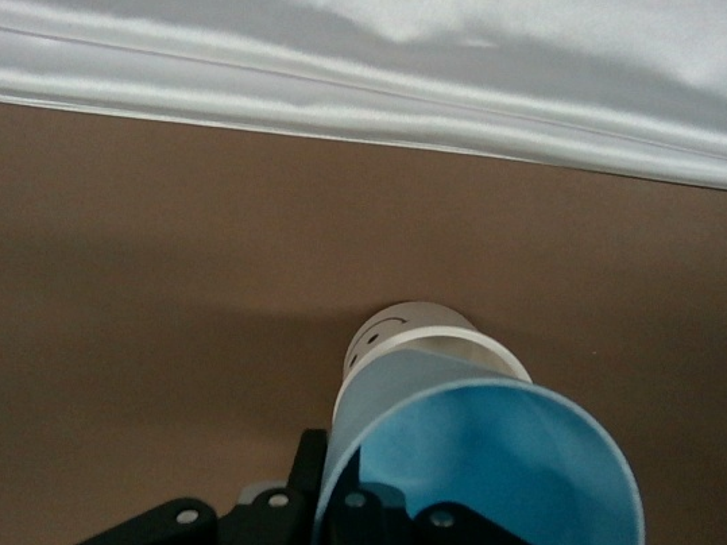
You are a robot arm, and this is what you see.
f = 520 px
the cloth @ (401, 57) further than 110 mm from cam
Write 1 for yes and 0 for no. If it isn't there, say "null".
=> 1
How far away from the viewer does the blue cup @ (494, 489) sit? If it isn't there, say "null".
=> The range from the camera to the blue cup @ (494, 489) is 174 mm.
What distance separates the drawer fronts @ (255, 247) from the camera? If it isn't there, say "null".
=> null
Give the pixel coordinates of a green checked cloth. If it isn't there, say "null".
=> null
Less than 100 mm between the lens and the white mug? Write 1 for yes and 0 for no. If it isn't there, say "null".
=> 0
